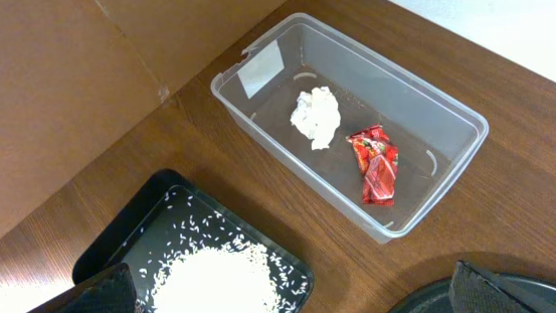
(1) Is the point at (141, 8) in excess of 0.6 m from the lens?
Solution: no
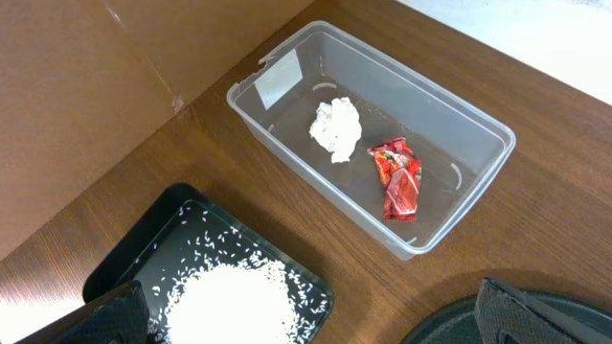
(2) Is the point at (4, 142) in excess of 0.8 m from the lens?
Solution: no
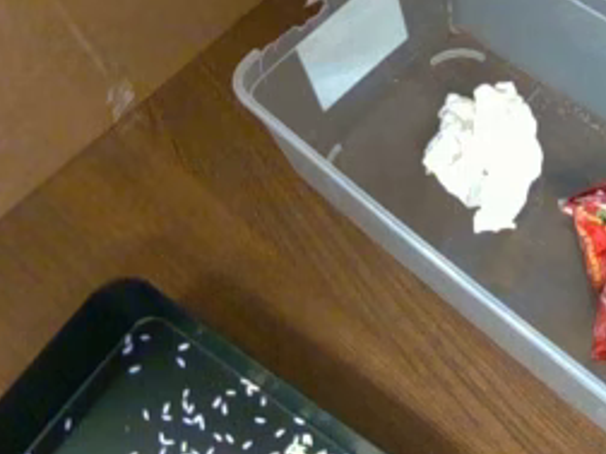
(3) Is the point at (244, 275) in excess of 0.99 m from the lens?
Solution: no
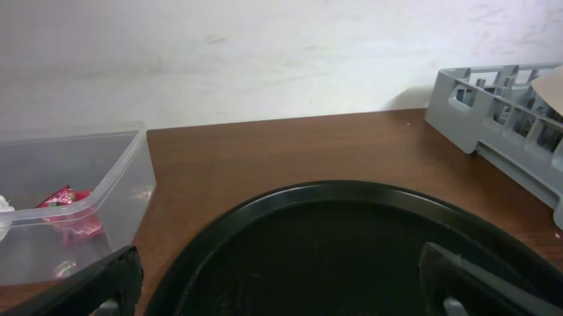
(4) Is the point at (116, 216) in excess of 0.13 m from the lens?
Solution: yes
